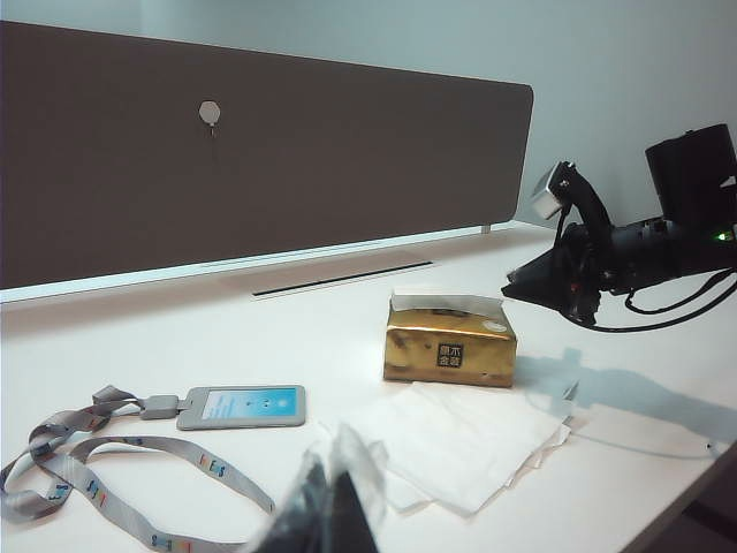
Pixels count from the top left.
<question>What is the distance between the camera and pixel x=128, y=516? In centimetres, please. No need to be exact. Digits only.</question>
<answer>34</answer>
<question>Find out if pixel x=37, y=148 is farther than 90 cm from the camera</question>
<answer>no</answer>
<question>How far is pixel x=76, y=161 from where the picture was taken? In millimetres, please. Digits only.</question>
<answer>679</answer>
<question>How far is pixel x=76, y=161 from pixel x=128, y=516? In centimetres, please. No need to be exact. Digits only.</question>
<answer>51</answer>
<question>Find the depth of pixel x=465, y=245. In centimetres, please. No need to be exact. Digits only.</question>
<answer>113</answer>
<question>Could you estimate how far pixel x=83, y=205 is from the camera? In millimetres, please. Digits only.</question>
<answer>700</answer>
